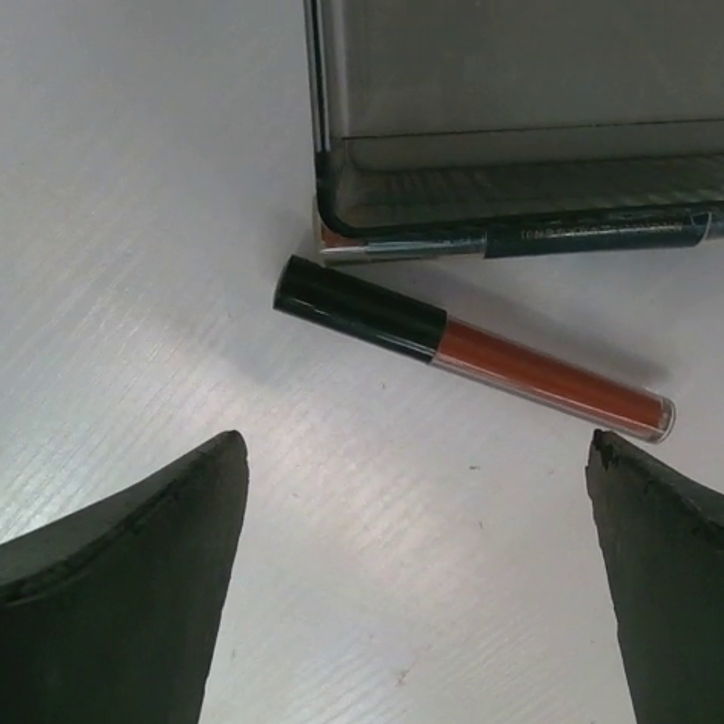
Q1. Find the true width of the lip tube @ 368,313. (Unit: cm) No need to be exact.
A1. 1 cm

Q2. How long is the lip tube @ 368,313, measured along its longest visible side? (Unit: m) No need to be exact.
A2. 0.11 m

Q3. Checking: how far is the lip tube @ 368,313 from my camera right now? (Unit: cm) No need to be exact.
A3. 15 cm

